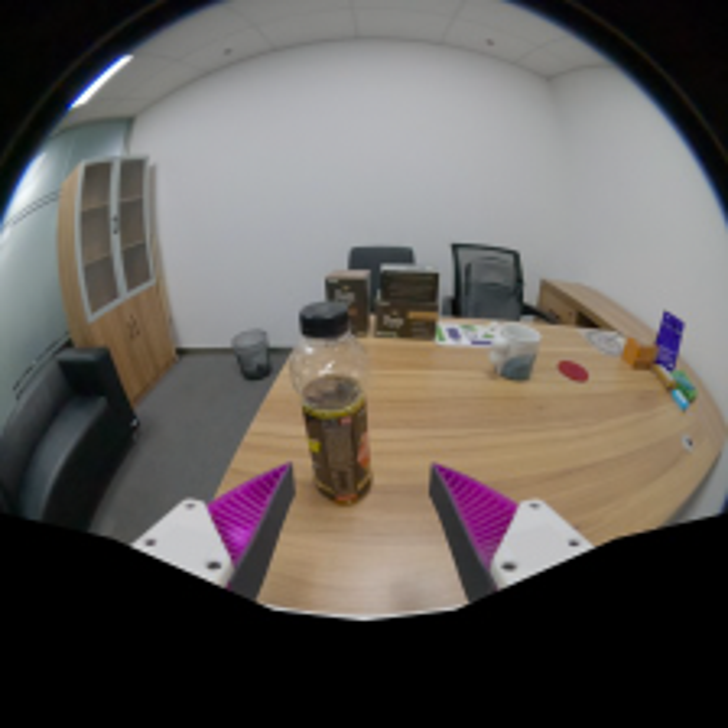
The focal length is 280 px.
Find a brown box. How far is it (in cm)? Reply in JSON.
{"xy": [349, 287], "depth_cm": 64.1}
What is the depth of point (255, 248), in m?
1.75
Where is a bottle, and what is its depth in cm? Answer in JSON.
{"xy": [329, 368], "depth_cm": 21.8}
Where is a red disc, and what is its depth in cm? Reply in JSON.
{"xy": [573, 368], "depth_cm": 55.6}
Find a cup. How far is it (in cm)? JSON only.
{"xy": [515, 349], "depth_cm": 49.8}
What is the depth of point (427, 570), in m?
0.23
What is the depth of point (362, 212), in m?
1.63
